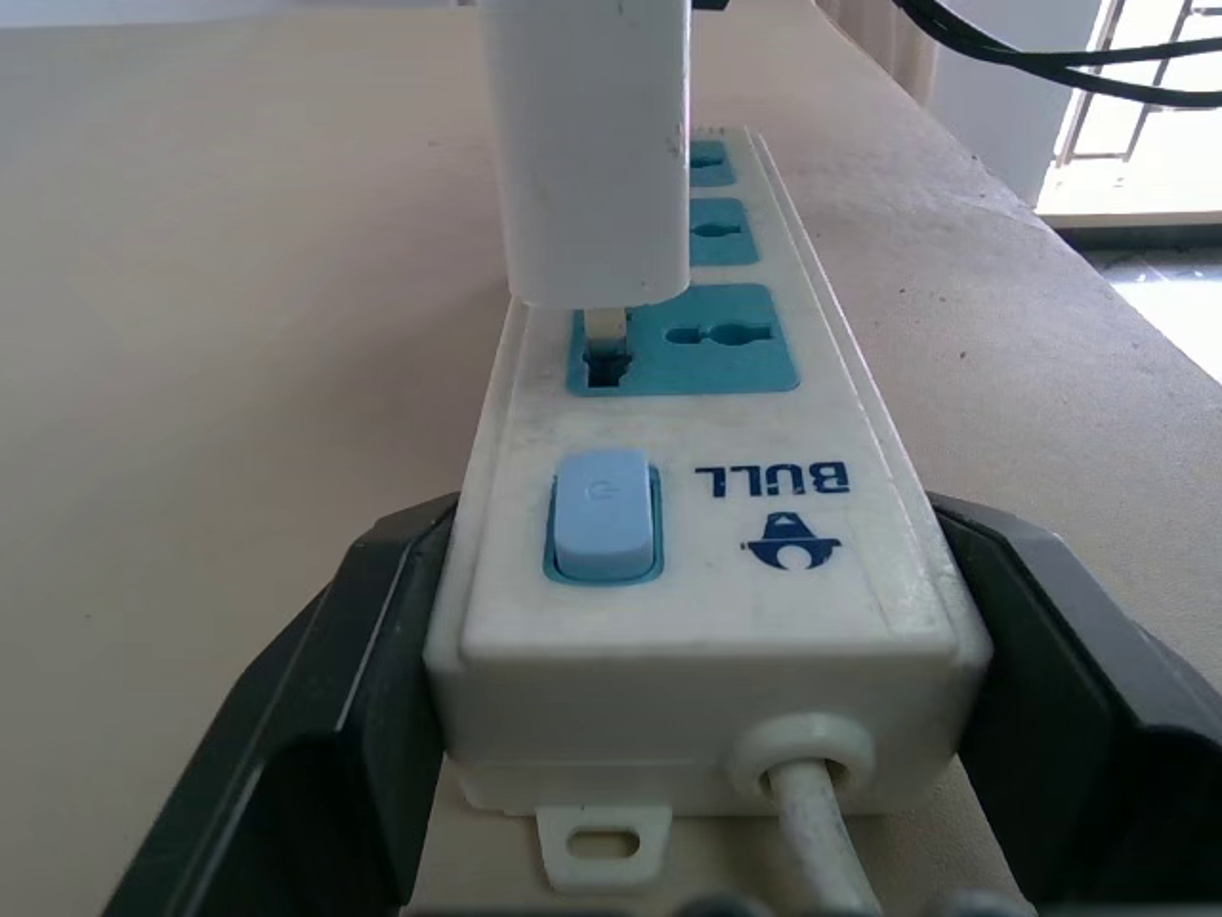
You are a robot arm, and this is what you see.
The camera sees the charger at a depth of 0.084 metres.
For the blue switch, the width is 0.012 metres.
